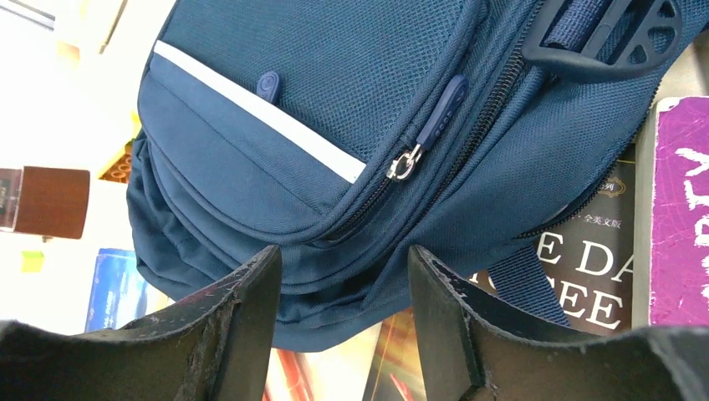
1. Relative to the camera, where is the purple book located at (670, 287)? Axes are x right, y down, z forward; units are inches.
(3.9, 1.1, 4.5)
